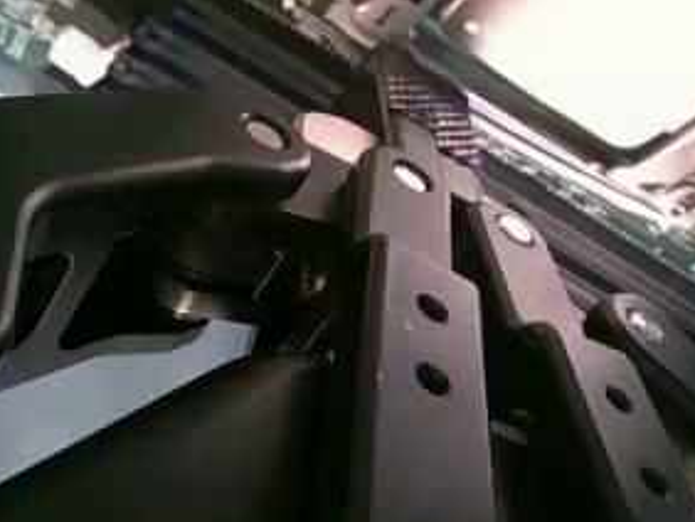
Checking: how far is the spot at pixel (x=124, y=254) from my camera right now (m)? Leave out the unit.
0.105

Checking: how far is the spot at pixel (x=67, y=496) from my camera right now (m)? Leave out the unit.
0.067

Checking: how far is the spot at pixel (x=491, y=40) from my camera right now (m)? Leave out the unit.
0.137

